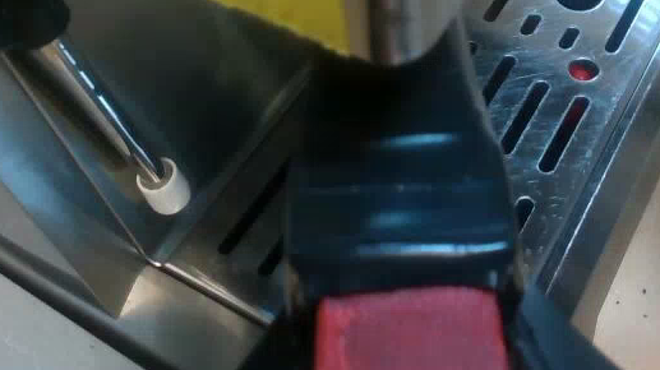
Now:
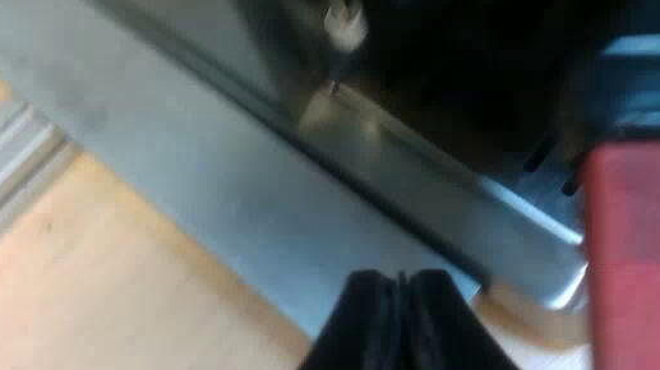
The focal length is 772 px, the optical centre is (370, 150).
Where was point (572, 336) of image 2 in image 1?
out of view
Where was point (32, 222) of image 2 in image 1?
out of view
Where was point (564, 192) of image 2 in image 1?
hidden
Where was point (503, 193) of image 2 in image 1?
hidden
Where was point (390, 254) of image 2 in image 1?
out of view
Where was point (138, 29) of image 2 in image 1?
out of view
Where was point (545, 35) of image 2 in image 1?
hidden
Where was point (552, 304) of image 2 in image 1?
out of view
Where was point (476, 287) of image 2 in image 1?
out of view
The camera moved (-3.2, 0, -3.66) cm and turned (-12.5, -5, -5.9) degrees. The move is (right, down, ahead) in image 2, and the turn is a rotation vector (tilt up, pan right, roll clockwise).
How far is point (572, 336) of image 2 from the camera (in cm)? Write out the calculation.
In image 1: out of view, so can't triangulate
Depth by eye ≈ 29.3 cm
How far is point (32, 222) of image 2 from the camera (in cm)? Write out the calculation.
In image 1: out of view, so can't triangulate
Depth by eye ≈ 34.7 cm
